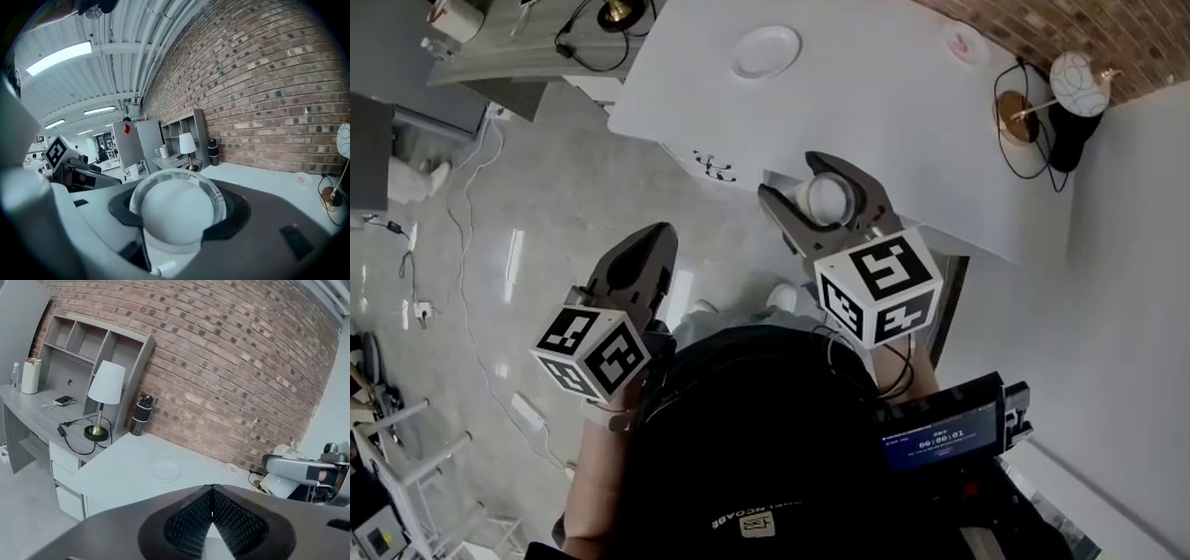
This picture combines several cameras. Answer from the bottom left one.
depth from camera for the dish at pixel [167, 469]

62.1 cm.

Is pixel [284, 315] or pixel [121, 489] the nearer one?

Pixel [121, 489].

At what distance from the camera does pixel [292, 456] appear?

13.3 cm.

How far is pixel [121, 489] away from the dish at pixel [167, 469]?

24.6 cm.

